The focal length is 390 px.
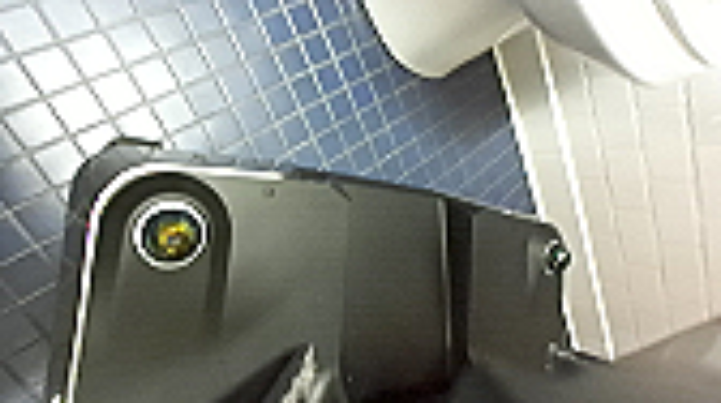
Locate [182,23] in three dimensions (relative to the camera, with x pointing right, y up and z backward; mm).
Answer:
(-250, 273, -554)

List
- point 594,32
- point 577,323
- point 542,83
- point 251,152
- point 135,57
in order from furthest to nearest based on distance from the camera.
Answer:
point 577,323, point 542,83, point 251,152, point 135,57, point 594,32

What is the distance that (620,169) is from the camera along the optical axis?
0.840 m

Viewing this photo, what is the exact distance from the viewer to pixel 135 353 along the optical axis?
29.5 cm

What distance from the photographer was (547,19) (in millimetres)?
480

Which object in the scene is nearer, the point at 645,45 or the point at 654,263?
the point at 645,45

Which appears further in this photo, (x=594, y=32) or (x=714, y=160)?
(x=714, y=160)

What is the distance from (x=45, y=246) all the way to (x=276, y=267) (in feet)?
1.166

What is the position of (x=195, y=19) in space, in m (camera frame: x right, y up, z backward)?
(-0.234, 0.283, -0.561)

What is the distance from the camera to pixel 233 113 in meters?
0.602

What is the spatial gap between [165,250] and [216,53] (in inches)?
15.57

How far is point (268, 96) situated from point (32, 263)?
1.306 ft

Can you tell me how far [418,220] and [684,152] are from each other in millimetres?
613

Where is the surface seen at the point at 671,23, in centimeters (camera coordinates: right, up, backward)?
(33.7, 20.1, -40.7)

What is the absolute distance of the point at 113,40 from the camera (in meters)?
0.513

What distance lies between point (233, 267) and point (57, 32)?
1.348 ft

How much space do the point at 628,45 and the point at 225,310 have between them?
52.2 cm

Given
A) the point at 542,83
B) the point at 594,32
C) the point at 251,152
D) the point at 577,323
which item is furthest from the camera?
the point at 577,323

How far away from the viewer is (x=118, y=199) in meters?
0.289

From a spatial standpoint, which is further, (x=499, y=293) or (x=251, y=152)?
(x=251, y=152)

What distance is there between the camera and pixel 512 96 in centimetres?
94.3

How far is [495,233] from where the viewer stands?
20.85 inches

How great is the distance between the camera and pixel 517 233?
55.4cm
